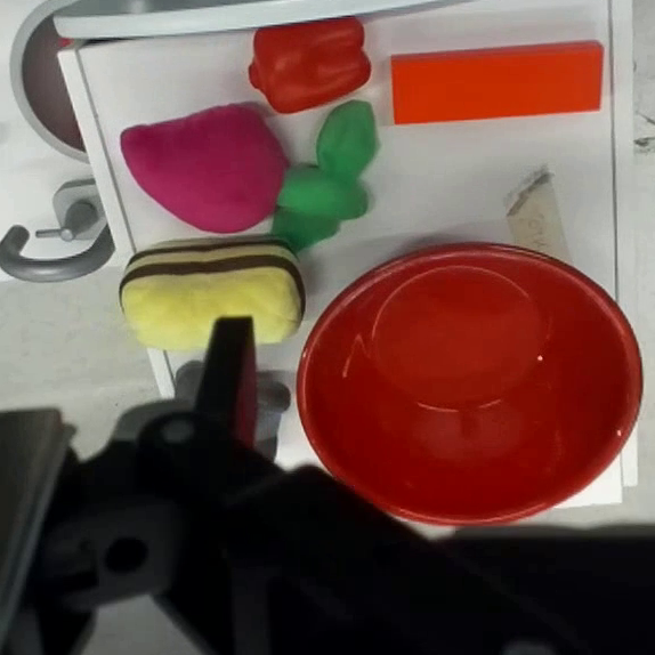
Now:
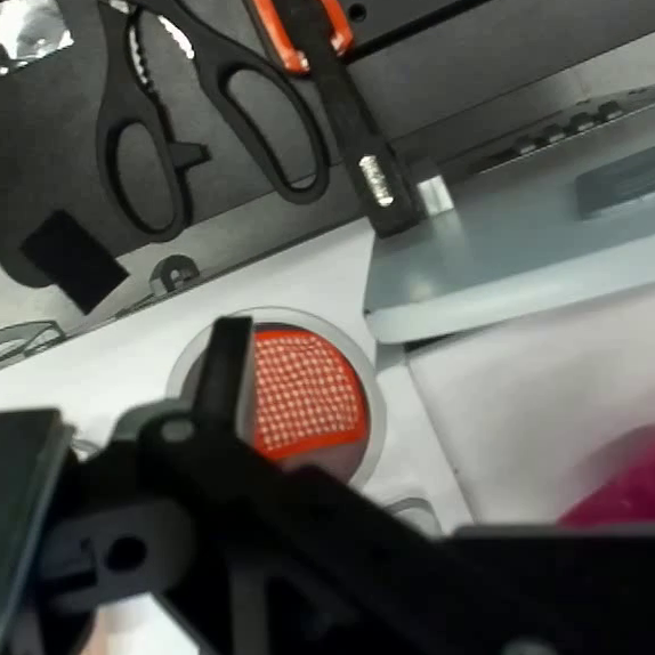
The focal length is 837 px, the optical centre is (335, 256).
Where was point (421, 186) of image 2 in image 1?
out of view
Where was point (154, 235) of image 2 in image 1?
out of view
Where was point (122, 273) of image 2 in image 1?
out of view
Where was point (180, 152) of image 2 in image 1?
out of view
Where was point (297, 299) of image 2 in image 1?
out of view
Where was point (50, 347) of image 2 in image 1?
out of view
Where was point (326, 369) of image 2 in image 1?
hidden
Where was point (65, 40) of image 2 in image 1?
out of view
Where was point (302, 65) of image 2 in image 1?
out of view
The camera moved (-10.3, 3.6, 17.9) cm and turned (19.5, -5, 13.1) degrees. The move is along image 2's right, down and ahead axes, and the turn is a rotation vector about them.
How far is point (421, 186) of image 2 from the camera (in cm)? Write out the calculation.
In image 1: out of view, so can't triangulate
Depth ≈ 36.2 cm
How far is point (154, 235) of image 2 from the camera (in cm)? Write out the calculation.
In image 1: out of view, so can't triangulate
Depth ≈ 33.7 cm
